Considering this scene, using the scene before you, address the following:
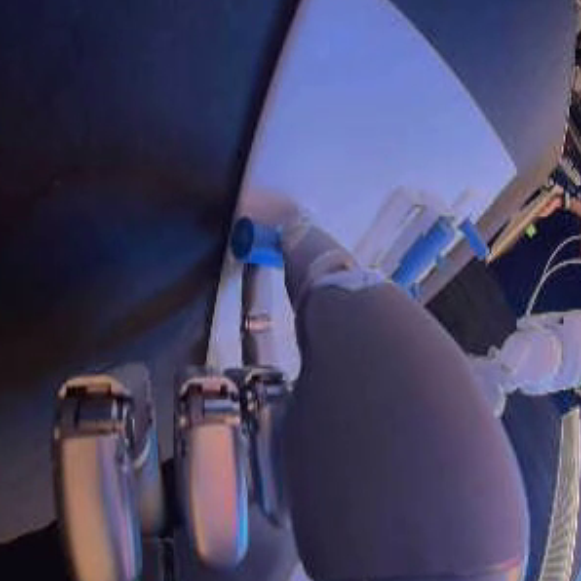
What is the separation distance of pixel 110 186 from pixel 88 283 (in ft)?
0.120

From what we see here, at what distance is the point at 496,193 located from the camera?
0.966ft

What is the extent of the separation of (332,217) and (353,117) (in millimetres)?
51

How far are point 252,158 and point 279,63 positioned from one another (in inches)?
1.16

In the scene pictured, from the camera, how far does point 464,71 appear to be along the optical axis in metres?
0.103

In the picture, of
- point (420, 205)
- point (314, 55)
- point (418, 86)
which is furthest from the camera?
point (420, 205)

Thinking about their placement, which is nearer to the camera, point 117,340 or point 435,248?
point 117,340

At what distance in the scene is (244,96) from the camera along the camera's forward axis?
0.076 meters

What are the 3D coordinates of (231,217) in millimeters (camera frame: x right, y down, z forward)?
(-26, -26, 112)

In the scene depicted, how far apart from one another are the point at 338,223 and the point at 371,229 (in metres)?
0.039

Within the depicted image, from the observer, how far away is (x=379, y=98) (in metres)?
0.099

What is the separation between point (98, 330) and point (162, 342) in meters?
0.043

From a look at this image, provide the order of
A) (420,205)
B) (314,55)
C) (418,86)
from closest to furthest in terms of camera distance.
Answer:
(314,55) < (418,86) < (420,205)

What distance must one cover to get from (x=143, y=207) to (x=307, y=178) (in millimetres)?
68

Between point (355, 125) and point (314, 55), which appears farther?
point (355, 125)

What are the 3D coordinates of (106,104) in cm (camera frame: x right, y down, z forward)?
(-4.8, -4.0, 5.4)

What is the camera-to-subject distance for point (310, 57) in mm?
73

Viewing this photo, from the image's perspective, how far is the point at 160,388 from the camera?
0.180 metres

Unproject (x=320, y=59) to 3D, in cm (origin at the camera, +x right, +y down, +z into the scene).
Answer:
(0.9, -6.1, 7.5)

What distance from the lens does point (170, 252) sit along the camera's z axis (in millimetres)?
104

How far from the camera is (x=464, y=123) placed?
139 mm

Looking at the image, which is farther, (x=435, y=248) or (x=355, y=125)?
(x=435, y=248)

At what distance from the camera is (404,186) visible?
160mm
